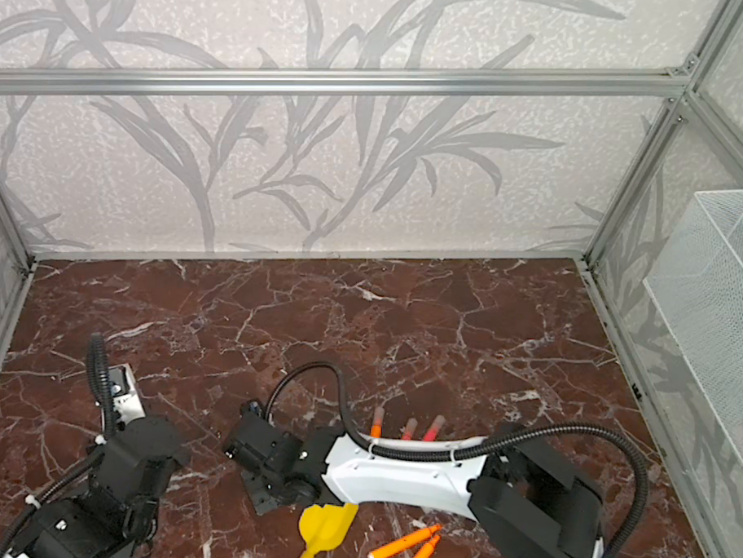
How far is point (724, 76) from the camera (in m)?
0.925
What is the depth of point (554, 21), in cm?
92.2
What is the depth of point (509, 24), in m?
0.926
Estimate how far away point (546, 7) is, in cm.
90.6
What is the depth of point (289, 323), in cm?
113.6
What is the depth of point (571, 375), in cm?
105.8
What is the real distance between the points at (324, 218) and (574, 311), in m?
0.519
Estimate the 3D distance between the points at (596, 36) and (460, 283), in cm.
47.7
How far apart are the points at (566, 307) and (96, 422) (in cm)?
89.7
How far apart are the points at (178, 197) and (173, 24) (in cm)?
33.2
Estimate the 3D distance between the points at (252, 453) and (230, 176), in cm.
60.2
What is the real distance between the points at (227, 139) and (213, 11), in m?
0.221
